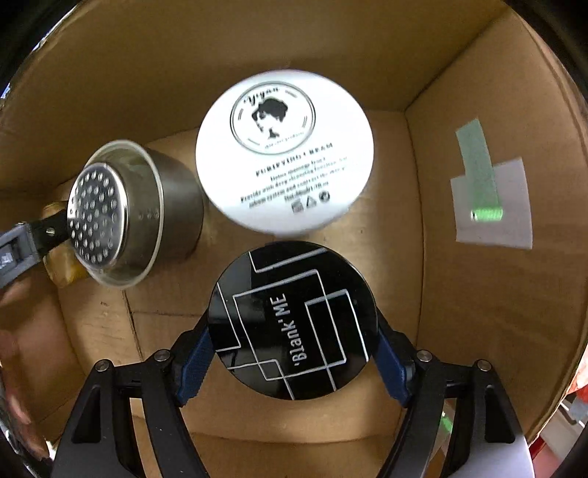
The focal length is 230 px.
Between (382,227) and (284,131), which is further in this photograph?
(382,227)

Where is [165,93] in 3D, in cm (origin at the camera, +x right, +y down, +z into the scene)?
(-5.6, -7.0, 7.2)

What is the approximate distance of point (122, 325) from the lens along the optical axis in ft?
0.430

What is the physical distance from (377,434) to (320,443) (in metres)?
0.046

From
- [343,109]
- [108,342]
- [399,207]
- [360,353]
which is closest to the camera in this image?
[343,109]

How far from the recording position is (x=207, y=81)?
72 millimetres

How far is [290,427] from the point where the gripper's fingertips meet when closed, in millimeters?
94

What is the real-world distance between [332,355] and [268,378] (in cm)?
3.1

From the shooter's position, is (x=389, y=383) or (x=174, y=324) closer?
(x=389, y=383)

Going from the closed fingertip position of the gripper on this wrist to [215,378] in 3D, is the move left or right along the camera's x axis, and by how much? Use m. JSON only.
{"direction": "left", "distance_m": 0.052}

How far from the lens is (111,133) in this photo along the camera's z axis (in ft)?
0.284

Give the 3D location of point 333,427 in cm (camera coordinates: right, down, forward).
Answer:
(3.2, 13.2, 12.9)

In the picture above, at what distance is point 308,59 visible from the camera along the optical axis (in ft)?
0.214

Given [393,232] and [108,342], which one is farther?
[108,342]

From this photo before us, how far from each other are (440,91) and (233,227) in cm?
12.5

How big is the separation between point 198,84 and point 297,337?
0.116 metres

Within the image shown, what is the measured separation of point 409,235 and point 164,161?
12.7 centimetres

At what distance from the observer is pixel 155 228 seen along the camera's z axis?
0.078m

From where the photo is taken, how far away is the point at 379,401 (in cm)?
12.4

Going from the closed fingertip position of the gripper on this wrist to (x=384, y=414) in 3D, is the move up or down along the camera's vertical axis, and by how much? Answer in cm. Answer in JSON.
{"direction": "down", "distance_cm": 8.5}

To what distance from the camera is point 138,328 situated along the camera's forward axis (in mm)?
132

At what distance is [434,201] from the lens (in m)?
0.095

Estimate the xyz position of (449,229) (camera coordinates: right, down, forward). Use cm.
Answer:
(7.3, -0.9, 8.6)

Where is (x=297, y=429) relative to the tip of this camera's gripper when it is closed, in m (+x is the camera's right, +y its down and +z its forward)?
(0.004, 0.097, 0.002)

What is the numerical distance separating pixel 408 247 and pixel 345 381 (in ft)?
0.247

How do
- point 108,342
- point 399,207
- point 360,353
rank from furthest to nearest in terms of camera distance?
point 108,342 > point 399,207 > point 360,353

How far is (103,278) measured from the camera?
0.082 meters
